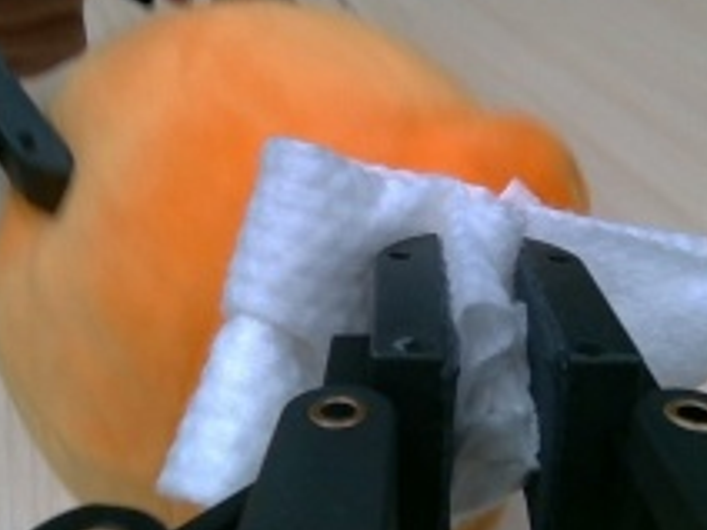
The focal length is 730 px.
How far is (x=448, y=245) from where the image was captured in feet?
0.320

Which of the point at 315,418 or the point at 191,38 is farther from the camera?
the point at 191,38

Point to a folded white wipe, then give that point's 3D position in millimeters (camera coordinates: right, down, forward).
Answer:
(328, 261), at (-3, 0, 92)

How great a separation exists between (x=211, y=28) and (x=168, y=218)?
0.132 ft

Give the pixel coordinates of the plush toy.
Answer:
[145, 211]

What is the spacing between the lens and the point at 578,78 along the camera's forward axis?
1.084 ft

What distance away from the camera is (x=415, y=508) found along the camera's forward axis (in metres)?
0.074

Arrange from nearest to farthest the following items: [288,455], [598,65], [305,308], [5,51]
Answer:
1. [288,455]
2. [305,308]
3. [5,51]
4. [598,65]

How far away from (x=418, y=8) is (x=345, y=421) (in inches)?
14.25

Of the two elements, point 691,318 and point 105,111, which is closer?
point 691,318

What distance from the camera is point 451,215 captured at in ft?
0.324

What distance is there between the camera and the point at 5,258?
0.157 m

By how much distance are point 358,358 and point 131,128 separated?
0.084 meters

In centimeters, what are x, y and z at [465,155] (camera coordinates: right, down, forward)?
(1.8, -1.8, 11.7)

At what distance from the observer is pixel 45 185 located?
147 mm

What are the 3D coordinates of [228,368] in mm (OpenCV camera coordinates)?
(-14, 12, 86)

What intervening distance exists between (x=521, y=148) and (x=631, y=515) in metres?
0.071

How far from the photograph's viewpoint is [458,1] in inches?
15.56

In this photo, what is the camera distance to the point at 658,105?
0.310 metres
